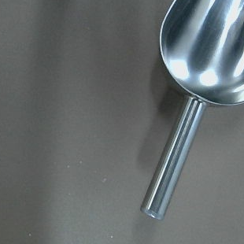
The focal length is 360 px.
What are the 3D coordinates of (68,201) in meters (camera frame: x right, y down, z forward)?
(-0.046, 0.068, 0.316)

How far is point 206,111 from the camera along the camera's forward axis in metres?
0.323

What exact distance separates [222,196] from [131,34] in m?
0.165

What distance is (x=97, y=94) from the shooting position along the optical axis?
0.315 m

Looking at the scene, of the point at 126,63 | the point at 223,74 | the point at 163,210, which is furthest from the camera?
the point at 126,63

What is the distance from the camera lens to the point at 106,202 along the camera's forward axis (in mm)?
319

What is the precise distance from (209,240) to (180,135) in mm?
114

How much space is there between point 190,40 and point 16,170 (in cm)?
18.2

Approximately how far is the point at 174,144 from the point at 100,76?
9.1 cm

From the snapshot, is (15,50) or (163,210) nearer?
(163,210)

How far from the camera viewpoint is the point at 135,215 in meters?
0.322

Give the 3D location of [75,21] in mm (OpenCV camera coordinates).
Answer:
(-40, -87, 312)

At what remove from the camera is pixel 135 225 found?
322 millimetres

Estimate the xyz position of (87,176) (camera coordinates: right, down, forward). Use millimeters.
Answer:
(-30, 47, 317)

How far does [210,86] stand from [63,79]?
0.124 metres

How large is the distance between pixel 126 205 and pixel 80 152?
0.061m

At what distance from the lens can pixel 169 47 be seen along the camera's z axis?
0.286 metres

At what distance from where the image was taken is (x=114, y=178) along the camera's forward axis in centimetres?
31.9

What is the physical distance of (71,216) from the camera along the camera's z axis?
12.49 inches

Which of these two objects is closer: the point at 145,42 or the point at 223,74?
the point at 223,74

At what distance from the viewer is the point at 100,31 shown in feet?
1.029

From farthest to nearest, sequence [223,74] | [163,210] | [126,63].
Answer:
1. [126,63]
2. [223,74]
3. [163,210]

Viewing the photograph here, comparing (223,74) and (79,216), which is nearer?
(223,74)
